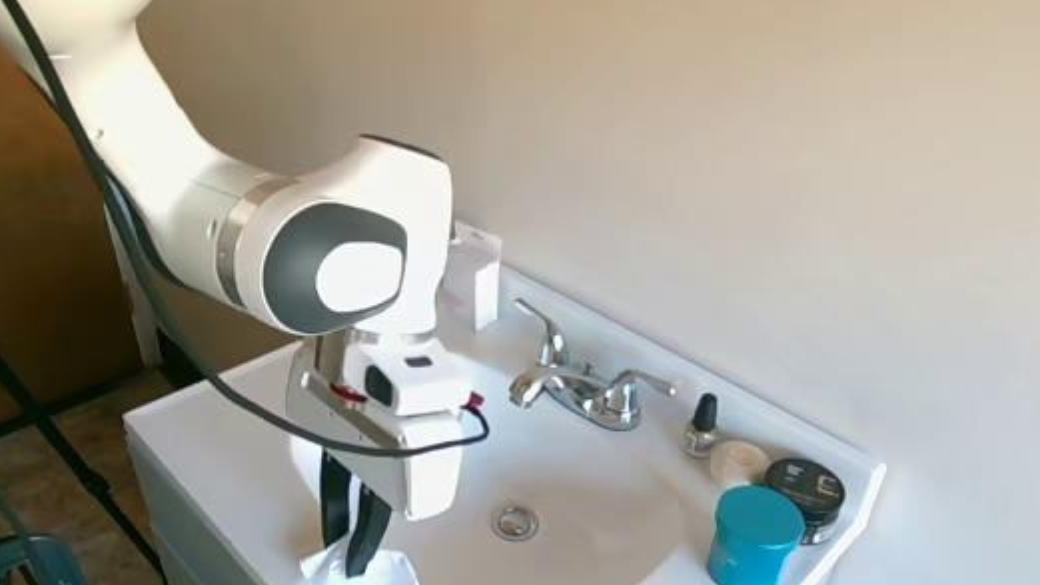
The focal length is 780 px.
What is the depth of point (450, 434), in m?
0.557
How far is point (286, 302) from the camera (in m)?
0.467
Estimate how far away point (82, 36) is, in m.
0.345
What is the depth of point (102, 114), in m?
0.451
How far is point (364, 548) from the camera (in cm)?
62.8
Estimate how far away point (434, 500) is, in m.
0.559
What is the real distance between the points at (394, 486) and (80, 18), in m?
0.350
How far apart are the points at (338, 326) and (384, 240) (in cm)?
6.2
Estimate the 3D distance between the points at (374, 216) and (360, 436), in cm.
18.3
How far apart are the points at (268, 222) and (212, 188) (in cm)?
6.7
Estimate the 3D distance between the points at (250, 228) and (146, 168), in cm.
8.6
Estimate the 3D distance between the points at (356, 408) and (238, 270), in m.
0.168
